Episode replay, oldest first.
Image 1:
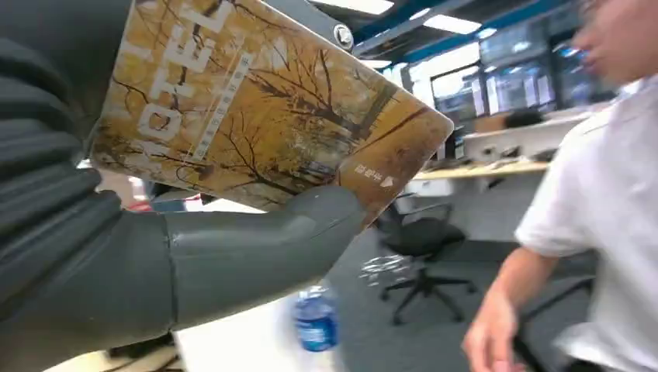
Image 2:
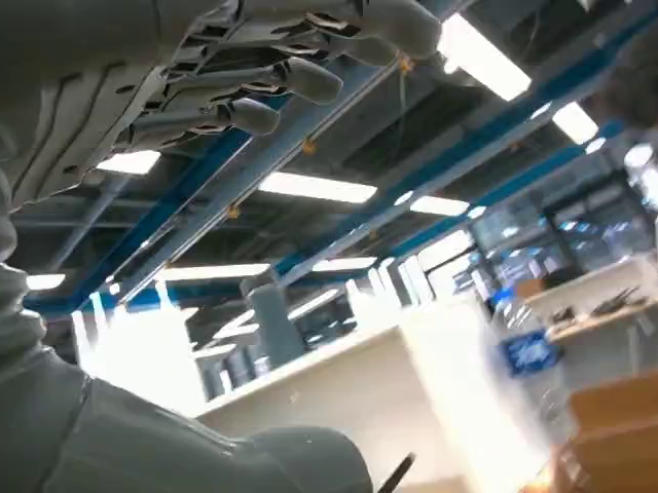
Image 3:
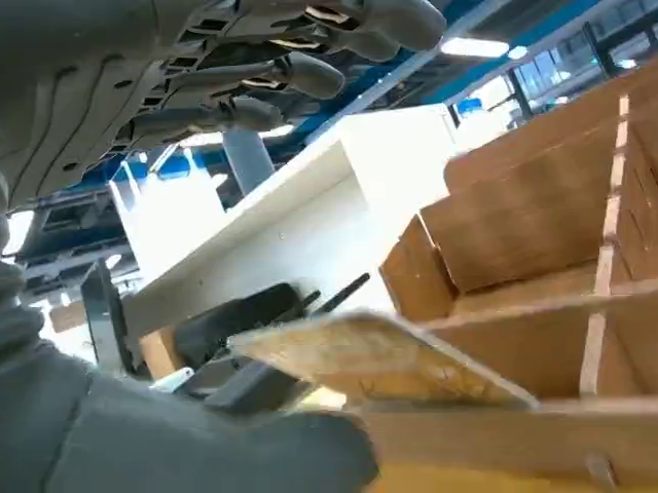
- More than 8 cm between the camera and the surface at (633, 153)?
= Yes
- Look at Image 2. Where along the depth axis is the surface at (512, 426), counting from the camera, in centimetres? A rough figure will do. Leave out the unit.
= 56
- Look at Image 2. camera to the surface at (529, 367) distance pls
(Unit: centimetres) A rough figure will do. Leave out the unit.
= 58
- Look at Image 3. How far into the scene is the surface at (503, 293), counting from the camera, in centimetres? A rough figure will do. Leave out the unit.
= 20
